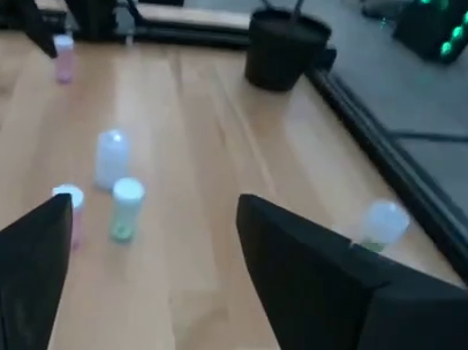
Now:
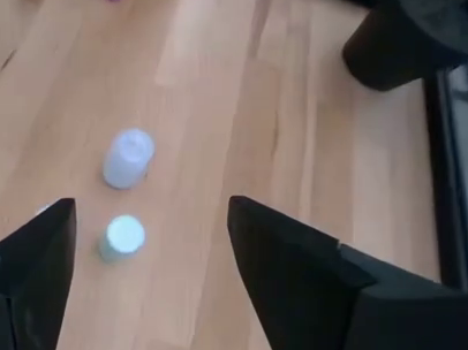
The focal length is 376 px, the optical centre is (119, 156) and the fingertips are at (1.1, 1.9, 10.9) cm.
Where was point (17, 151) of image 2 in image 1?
[20, 187]
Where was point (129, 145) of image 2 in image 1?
[110, 140]
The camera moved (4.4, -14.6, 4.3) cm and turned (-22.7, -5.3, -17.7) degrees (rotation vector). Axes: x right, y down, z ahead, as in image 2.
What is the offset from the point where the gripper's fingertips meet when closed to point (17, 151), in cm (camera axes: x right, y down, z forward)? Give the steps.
Same point in image 1: (20, 187)
Lens distortion: small
Without the rotation = (20, 187) rotated by (22.7, 5.3, 17.7) degrees = (70, 9)
Disparity in y = 9 - 151 = -142 px
Pixels from centre = 9 - 156 = -147 px
Depth = (focal length × move down - pixels from centre × move ahead) / disparity = (376 × (-14.6) - (-147) × 4.3) / (-142) = (-5489.6 - (-632.1)) / (-142) = -4857.5 / (-142) = 34.2 cm
Right of the camera = (x - centre x) × depth / focal length = (17 - 119) × 34.2 / 376 = -9.3 cm
Down from the camera = (y - centre y) × depth / focal length = (151 - 156) × 34.2 / 376 = -0.5 cm
Offset = (right, down, depth) - fingertips = (-9.3, -0.5, 34.2) - (1.1, 1.9, 10.9) = (-10.4, -2.4, 23.3) cm
Between the fingers? no
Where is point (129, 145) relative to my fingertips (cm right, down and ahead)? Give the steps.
Same point in image 1: (110, 140)
Lens distortion: small
Without the rotation = (110, 140) rotated by (22.7, 5.3, 17.7) degrees = (176, -15)
Disparity in y = -15 - 145 = -160 px
Pixels from centre = -15 - 156 = -171 px
Depth = (focal length × move down - pixels from centre × move ahead) / disparity = (376 × (-14.6) - (-171) × 4.3) / (-160) = (-5489.6 - (-735.3)) / (-160) = -4754.3 / (-160) = 29.7 cm
Right of the camera = (x - centre x) × depth / focal length = (129 - 119) × 29.7 / 376 = 0.8 cm
Down from the camera = (y - centre y) × depth / focal length = (145 - 156) × 29.7 / 376 = -0.9 cm
Offset = (right, down, depth) - fingertips = (0.8, -0.9, 29.7) - (1.1, 1.9, 10.9) = (-0.3, -2.8, 18.8) cm
Between the fingers? no
